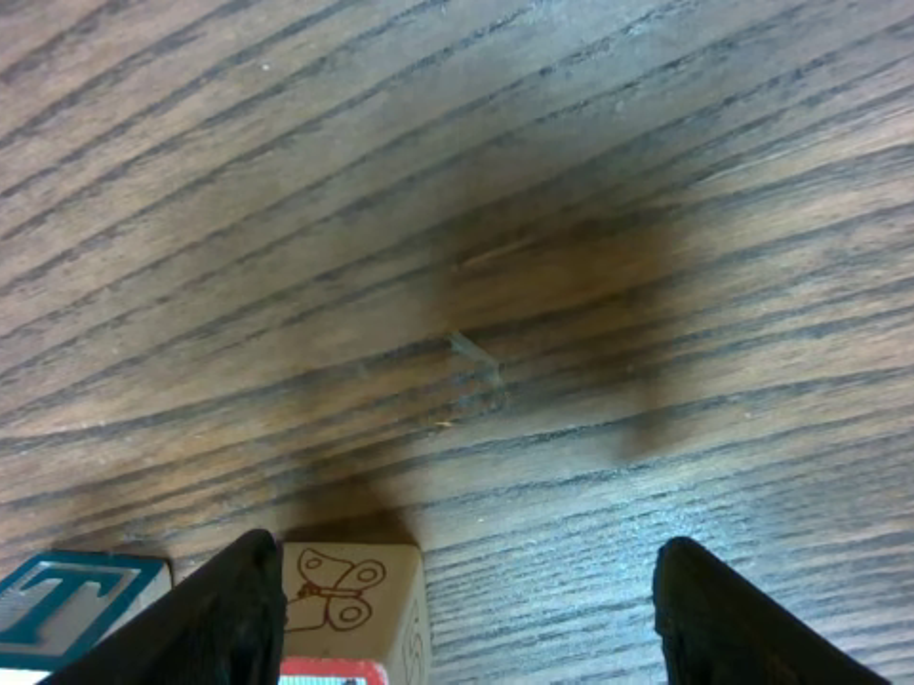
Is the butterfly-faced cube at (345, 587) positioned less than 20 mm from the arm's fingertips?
no
